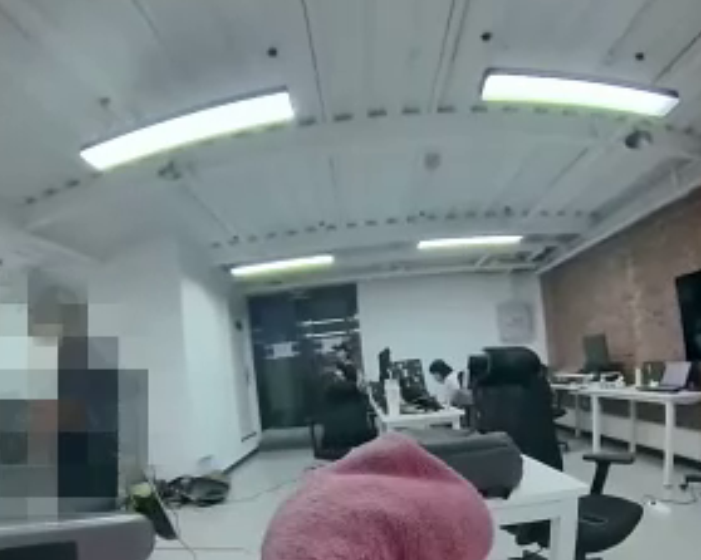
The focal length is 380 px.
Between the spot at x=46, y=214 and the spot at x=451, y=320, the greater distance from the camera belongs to the spot at x=451, y=320.
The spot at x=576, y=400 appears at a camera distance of 4.62 metres.
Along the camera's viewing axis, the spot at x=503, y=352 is 1.71 metres out.
